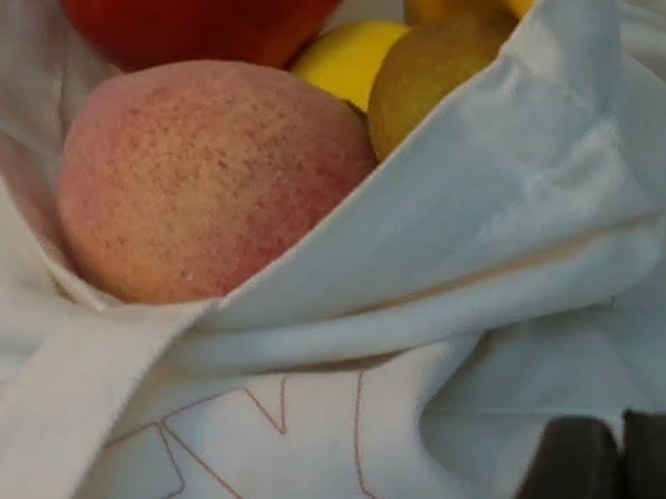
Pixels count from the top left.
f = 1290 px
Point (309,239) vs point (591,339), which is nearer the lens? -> point (309,239)
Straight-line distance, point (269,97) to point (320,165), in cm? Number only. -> 2.0
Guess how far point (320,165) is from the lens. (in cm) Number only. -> 27.3
